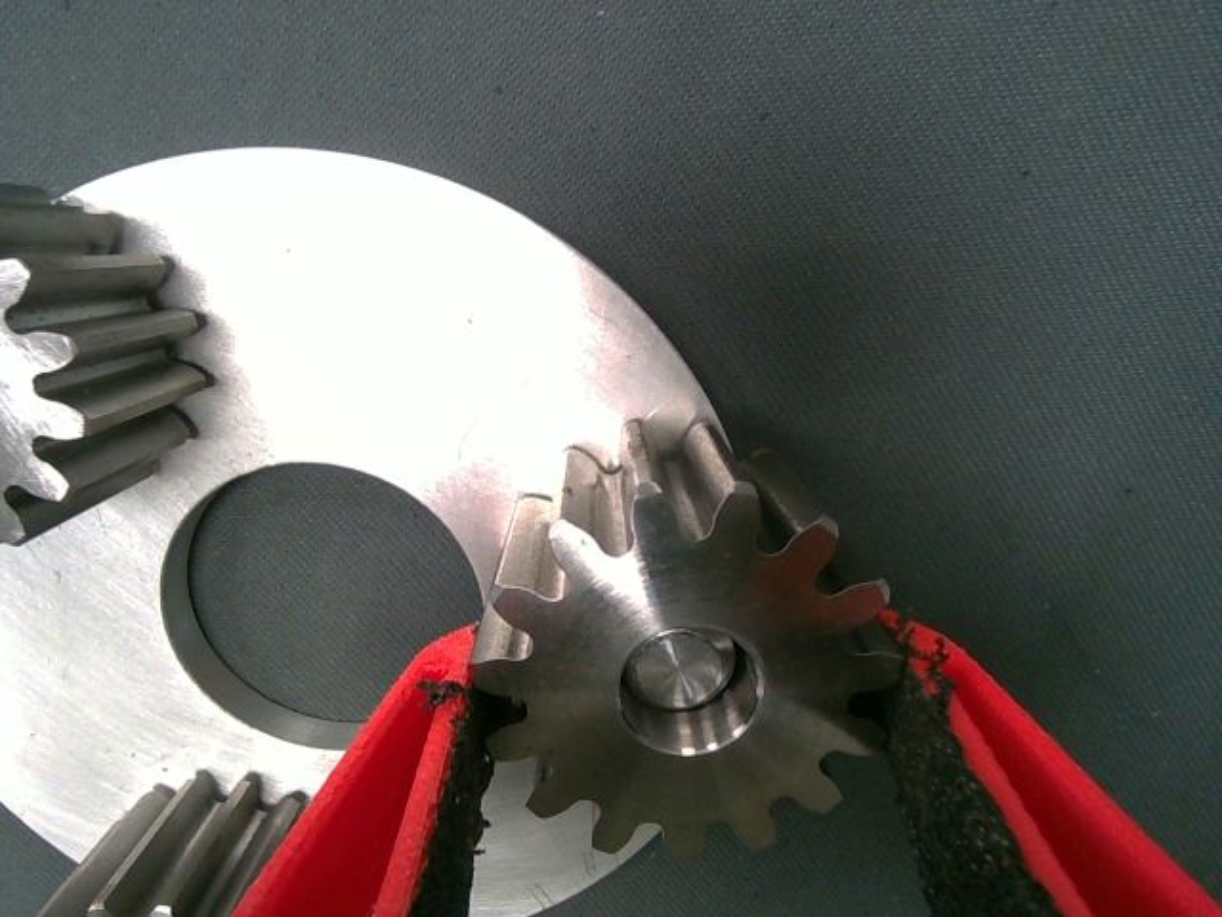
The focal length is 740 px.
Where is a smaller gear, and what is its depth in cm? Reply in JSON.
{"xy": [90, 377], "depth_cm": 8.7}
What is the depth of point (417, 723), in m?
0.075
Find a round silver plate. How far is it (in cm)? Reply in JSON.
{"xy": [405, 335], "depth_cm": 10.4}
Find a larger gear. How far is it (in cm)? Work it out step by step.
Location: (680, 663)
Opposite edges: (510, 532), (836, 786)
Apparent size = √((836 - 510)² + (786 - 532)²) = 413 px
Real size ≈ 4.8 cm
Distance from the camera = focal length × real size / apparent size = 740 × 4.8 / 413 = 8.6 cm
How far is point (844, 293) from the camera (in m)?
0.111
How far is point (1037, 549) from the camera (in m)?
0.124
